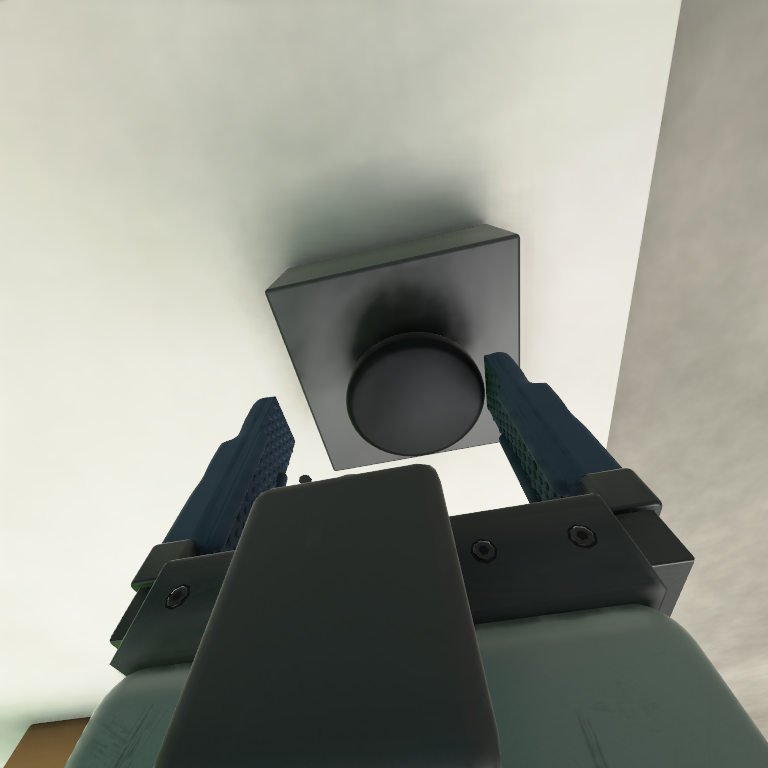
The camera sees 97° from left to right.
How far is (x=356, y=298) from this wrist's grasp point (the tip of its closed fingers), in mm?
50

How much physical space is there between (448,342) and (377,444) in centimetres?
6.1

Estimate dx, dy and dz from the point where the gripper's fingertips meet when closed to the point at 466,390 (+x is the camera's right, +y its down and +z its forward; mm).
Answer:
(38, -5, -4)

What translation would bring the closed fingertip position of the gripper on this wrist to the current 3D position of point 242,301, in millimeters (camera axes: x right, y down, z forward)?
(-88, -59, 52)

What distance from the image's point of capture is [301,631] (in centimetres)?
3.7

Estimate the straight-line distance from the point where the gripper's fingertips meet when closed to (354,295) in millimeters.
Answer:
52

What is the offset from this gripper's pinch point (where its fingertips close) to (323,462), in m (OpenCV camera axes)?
(-0.050, 0.057, 0.122)

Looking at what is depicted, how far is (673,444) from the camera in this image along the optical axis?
329 mm

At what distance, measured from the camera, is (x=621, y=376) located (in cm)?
28.8

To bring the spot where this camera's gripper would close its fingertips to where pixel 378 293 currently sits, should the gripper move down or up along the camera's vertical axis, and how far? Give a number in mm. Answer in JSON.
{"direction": "up", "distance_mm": 51}

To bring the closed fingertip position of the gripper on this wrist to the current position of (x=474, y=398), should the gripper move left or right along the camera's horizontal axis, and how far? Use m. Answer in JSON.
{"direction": "right", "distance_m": 0.042}

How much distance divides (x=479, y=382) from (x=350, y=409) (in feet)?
0.198

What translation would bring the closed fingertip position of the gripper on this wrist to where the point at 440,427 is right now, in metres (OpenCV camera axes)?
(0.028, 0.013, 0.006)

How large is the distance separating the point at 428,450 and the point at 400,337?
0.201 ft

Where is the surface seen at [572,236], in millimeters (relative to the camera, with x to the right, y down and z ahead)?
(110, -86, 197)

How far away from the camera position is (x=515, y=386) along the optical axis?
122 millimetres

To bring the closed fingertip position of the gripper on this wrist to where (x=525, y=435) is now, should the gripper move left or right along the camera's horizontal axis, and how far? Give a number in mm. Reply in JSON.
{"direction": "right", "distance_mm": 43}

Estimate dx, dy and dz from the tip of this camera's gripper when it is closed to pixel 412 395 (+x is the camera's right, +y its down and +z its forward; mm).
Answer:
(13, -3, -4)

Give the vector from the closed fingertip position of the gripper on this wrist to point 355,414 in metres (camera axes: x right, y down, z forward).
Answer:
(-0.013, 0.006, 0.001)

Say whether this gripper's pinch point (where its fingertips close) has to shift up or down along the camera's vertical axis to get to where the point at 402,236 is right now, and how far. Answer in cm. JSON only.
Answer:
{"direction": "up", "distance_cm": 9.3}
